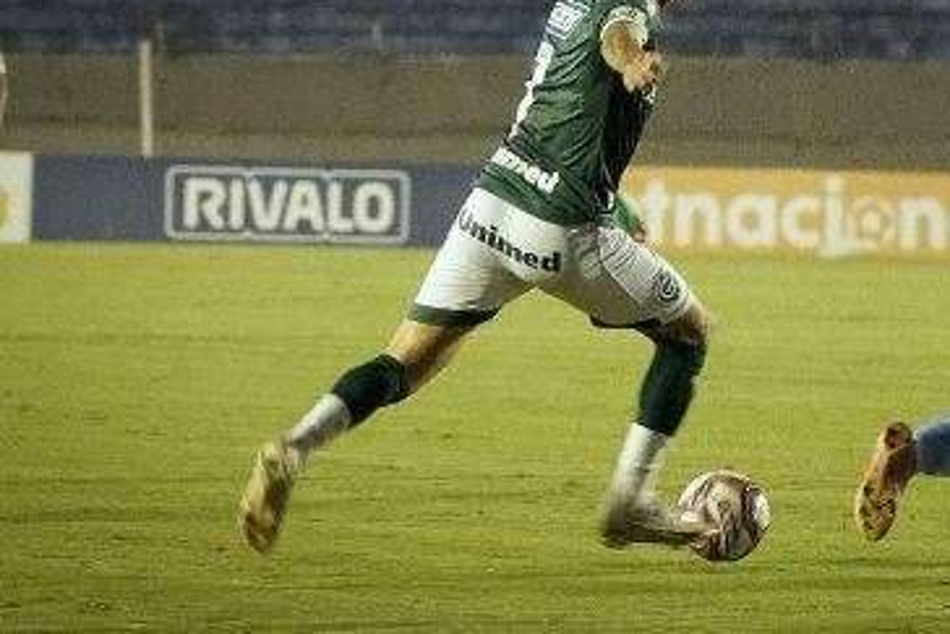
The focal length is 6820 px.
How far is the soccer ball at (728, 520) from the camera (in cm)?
1975.0
